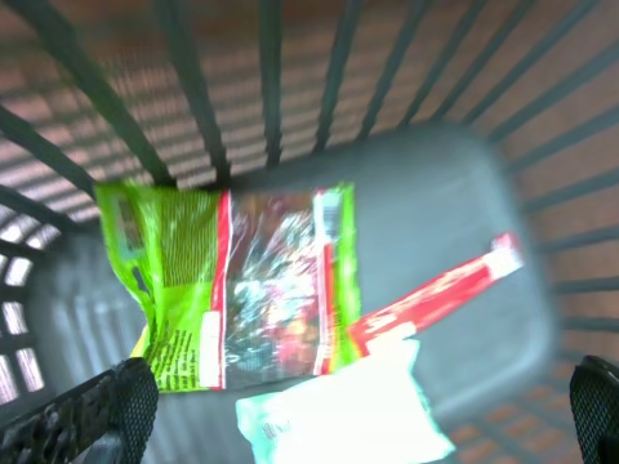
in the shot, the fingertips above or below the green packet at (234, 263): below
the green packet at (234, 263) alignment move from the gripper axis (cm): left: 9.7; down: 8.4
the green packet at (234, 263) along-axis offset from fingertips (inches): 7.7
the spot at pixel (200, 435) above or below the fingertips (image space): below
